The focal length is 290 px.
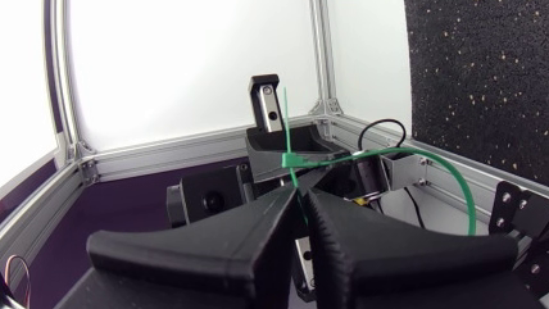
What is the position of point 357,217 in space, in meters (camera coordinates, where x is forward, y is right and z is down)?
(0.071, 0.021, 0.016)

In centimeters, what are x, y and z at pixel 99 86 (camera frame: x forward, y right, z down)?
(68.4, -48.7, -16.8)

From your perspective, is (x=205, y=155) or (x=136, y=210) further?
(x=136, y=210)

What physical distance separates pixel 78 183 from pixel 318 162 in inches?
30.34

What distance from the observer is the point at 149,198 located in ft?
9.27

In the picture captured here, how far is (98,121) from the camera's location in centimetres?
70.8

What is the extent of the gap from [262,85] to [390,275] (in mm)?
185

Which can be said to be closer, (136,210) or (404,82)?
(404,82)

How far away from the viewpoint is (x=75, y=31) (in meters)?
0.62

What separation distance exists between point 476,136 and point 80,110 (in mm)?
914

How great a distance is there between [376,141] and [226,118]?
41.4 centimetres

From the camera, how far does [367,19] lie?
572 mm

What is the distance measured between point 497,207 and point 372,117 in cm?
39.4

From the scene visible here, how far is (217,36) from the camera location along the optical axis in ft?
2.40

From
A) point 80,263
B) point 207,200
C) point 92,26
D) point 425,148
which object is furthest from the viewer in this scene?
point 80,263

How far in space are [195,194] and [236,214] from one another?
14.1cm

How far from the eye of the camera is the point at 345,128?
73.1 cm

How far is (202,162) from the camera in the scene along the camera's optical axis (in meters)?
0.79

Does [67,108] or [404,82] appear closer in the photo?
[404,82]

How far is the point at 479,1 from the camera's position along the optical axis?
28.0 cm

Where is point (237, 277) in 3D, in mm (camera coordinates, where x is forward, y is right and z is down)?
(42, -6, 19)

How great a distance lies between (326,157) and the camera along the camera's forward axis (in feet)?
0.39

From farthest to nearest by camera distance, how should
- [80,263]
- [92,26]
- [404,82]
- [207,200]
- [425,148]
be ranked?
[80,263] → [92,26] → [404,82] → [425,148] → [207,200]
